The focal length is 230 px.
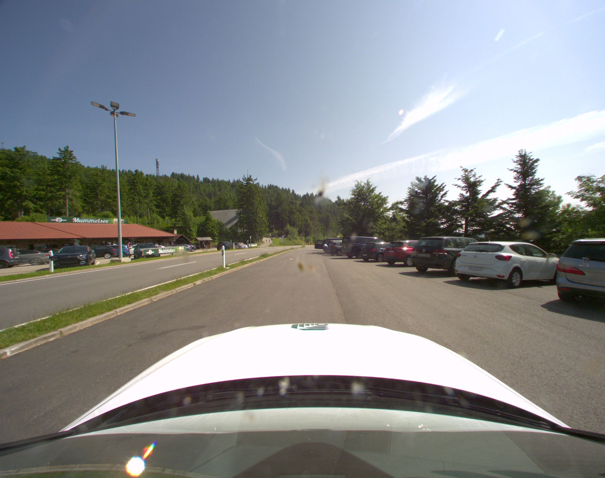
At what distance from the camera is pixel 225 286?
759 centimetres

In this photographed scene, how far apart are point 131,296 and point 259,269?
22.0 ft

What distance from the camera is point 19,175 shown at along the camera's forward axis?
50877 mm

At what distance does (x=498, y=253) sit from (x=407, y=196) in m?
24.5

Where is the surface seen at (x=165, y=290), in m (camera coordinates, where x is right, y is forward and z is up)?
(-4.16, 6.66, -1.54)

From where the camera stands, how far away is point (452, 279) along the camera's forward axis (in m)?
8.52

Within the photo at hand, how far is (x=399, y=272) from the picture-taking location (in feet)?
35.2

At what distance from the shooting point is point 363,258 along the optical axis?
17254 mm

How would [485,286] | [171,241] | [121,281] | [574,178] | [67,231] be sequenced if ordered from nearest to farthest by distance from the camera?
1. [485,286]
2. [121,281]
3. [574,178]
4. [67,231]
5. [171,241]

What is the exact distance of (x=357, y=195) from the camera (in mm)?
29073

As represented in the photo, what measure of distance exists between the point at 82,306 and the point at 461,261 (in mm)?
10963

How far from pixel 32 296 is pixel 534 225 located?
89.7 feet

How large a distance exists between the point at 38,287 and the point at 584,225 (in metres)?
21.2

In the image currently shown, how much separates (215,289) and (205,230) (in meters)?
59.2

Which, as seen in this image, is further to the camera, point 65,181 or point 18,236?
point 65,181

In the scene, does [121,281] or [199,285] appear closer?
[199,285]

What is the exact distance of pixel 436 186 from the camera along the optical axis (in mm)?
20984

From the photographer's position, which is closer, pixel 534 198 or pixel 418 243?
pixel 418 243

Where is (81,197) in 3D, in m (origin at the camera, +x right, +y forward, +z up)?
(-70.66, 70.86, 12.38)

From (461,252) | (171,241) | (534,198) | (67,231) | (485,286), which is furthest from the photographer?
(171,241)

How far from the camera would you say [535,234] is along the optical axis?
1644cm

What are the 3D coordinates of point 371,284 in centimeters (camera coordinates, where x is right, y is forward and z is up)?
(217, 761, -155)

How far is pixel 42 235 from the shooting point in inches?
1403
